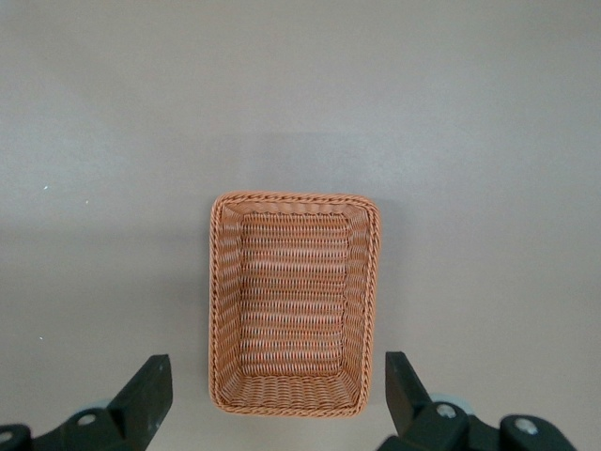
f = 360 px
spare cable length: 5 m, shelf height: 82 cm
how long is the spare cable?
the spare cable is 5 m long.

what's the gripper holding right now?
nothing, it's empty

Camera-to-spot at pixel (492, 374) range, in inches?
23.7

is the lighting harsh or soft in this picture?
the lighting is soft, with only faint shadows.

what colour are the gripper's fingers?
the gripper's fingers are black.

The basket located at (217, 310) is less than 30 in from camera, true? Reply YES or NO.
YES

